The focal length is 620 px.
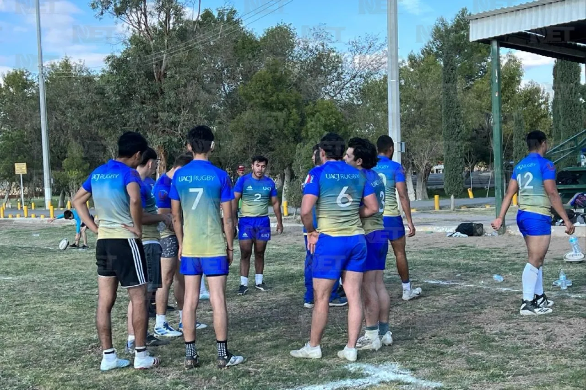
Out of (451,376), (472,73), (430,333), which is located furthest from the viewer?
(472,73)

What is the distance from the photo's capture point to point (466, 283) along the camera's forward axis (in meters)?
9.08

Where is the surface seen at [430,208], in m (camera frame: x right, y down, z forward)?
(6.73, 0.65, 30.27)

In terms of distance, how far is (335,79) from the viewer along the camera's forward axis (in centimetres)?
4050

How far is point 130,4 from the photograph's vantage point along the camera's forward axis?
3666 cm

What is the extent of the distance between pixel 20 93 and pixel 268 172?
2691 cm

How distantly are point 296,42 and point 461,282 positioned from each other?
33248 millimetres

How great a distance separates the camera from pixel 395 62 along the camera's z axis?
2002cm

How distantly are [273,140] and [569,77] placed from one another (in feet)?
56.3

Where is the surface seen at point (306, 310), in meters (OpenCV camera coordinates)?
(0.16, 1.43, 7.65)

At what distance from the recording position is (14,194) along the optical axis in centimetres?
6644

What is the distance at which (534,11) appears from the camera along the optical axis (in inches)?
584

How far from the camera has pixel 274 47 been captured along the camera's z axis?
40.1m

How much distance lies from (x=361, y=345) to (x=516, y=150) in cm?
3392

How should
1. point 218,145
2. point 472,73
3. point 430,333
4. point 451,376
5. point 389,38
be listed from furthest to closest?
1. point 472,73
2. point 218,145
3. point 389,38
4. point 430,333
5. point 451,376

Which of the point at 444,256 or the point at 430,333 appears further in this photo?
the point at 444,256

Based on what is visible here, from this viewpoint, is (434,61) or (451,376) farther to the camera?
(434,61)

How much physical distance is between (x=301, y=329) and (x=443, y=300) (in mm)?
2234

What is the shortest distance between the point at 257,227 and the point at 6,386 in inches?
180

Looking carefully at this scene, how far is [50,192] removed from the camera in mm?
34875

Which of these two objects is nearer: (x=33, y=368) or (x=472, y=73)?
(x=33, y=368)

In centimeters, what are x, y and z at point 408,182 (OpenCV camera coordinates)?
(739, -82, 3972)

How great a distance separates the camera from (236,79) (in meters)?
40.3
